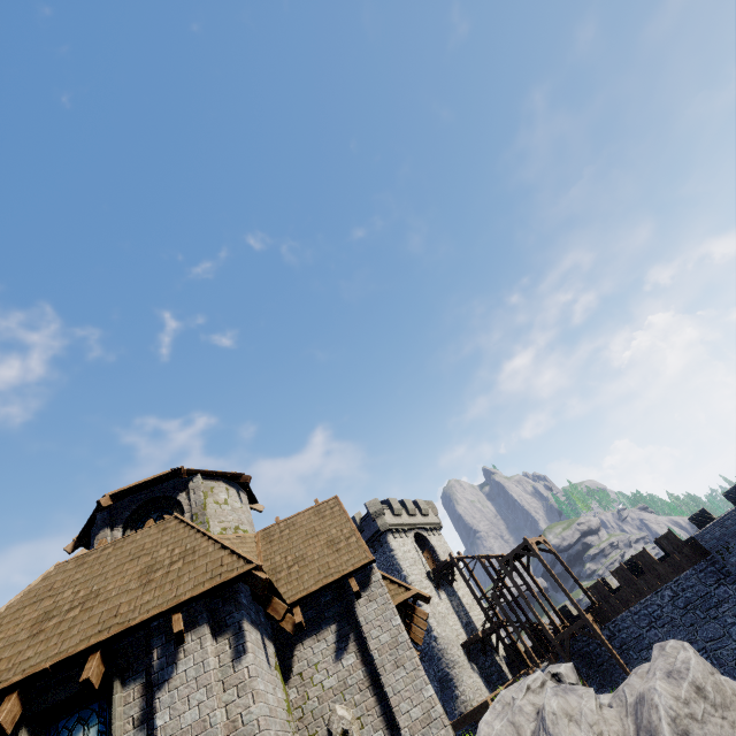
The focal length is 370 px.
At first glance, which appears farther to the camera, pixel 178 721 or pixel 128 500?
pixel 128 500

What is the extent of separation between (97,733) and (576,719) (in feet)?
24.6

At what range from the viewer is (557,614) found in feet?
98.2

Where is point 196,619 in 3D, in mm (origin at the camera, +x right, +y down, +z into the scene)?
(-3237, 4732, 6930)

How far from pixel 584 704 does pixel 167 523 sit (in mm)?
9703

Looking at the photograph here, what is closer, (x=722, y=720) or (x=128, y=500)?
(x=722, y=720)

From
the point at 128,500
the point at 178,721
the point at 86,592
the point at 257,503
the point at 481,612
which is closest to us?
the point at 178,721

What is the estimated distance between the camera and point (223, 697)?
20.6ft

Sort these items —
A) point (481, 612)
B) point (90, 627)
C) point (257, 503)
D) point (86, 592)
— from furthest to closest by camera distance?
point (481, 612) → point (257, 503) → point (86, 592) → point (90, 627)

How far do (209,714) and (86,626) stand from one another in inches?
119

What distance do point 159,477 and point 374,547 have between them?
1095 inches

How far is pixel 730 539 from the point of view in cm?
2252

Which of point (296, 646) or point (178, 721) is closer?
point (178, 721)

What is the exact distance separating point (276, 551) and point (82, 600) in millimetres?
4975

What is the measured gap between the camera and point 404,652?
8.84 metres

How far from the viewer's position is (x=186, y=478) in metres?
13.5

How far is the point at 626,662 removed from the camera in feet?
80.2

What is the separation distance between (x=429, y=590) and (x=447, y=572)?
3.96 m

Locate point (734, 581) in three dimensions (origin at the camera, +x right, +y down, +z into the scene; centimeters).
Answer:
(2218, 1292, 2228)

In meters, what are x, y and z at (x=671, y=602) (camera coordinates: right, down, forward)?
(19.63, 15.16, 23.84)

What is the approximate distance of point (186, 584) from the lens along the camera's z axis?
7316mm

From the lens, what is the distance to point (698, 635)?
22.6 metres

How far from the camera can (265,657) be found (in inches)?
303
